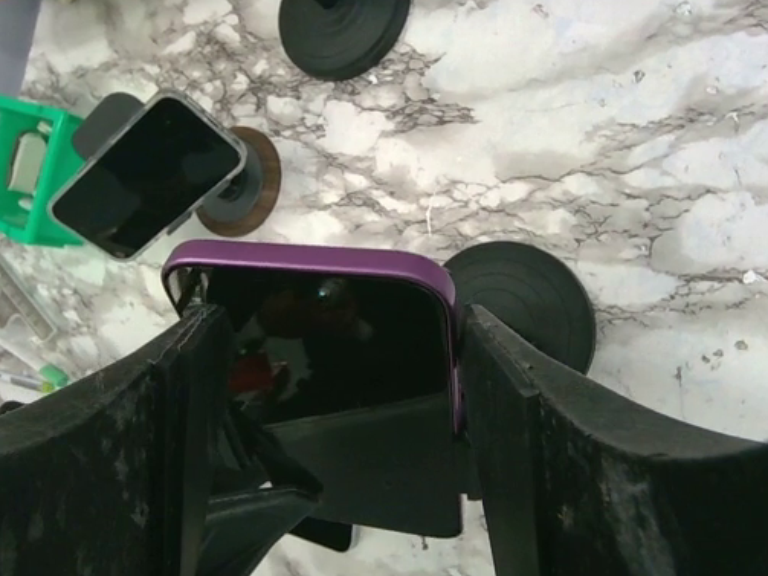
Q1. Excluding the object nearer the right edge of the view, which one remains, the purple-cased phone seen at (199, 252) or the purple phone seen at (365, 313)?
[A] the purple-cased phone
[B] the purple phone
A1. A

Q2. If a robot told to pick up whichever of the purple-cased phone seen at (199, 252) or the purple phone seen at (365, 313) is on the right grabbed the wrong one, which did it grab?
[A] the purple-cased phone
[B] the purple phone
A2. A

